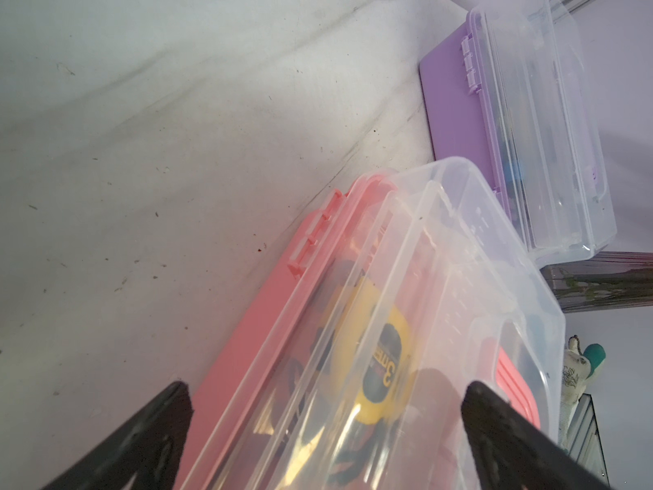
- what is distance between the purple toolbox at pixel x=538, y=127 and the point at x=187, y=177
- 33.0 cm
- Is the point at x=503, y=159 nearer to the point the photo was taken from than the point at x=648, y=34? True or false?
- True
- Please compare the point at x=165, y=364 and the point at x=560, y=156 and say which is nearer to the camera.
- The point at x=165, y=364
